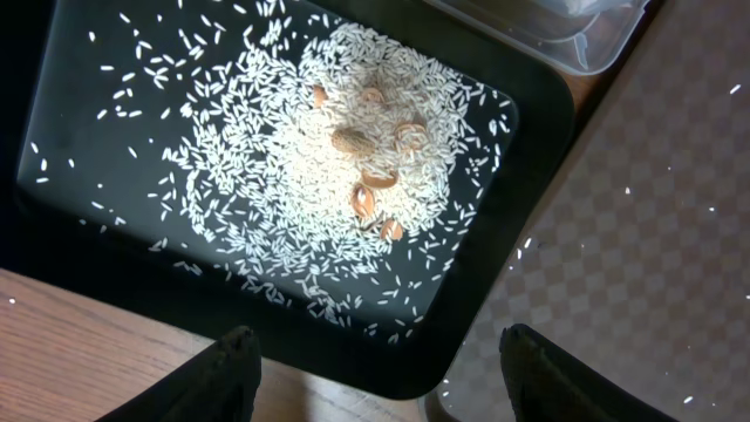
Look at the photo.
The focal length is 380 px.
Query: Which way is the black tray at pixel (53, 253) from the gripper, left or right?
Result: left
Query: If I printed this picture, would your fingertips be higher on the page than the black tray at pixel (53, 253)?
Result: no
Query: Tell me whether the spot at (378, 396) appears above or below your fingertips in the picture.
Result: below
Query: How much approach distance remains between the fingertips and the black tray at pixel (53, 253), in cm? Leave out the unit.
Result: 10
